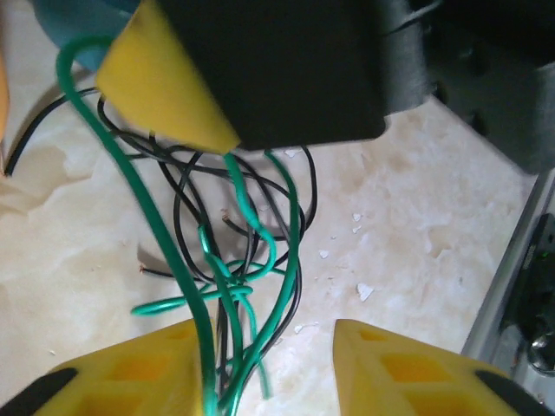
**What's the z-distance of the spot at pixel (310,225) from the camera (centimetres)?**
24.2

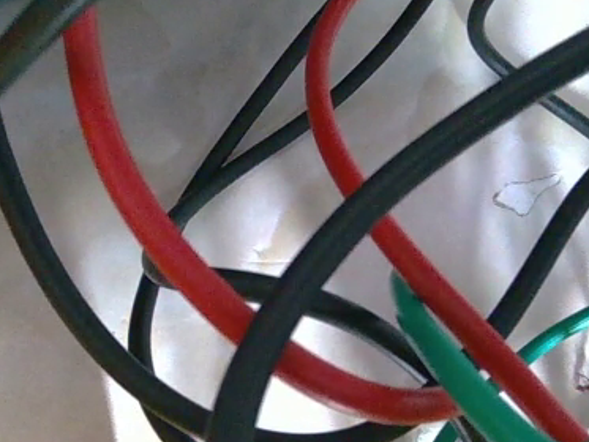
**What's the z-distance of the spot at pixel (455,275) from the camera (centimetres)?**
11.7

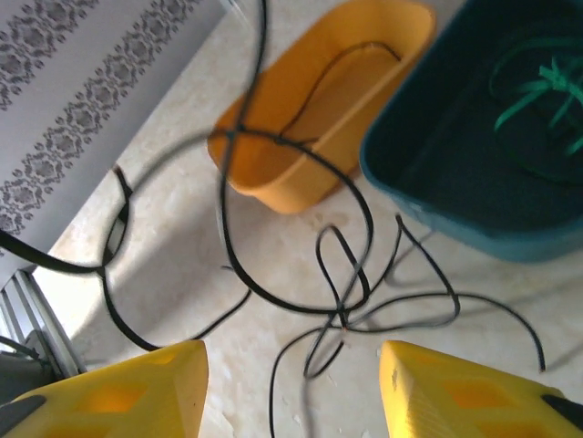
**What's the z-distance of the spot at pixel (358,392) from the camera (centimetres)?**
25.5

